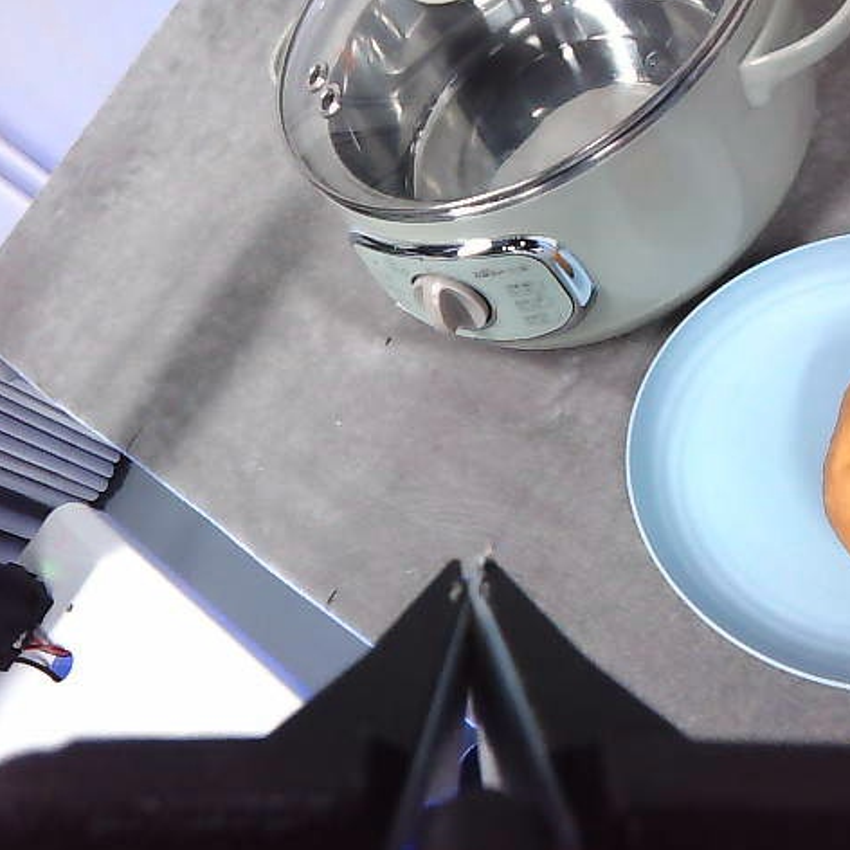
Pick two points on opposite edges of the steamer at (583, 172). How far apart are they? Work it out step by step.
True size ~ 23.8 cm
Edge pixels: (303, 172), (796, 172)
Size in the image = 796 - 303 = 493 px
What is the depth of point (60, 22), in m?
1.274
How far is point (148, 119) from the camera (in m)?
0.756
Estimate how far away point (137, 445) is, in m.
0.577
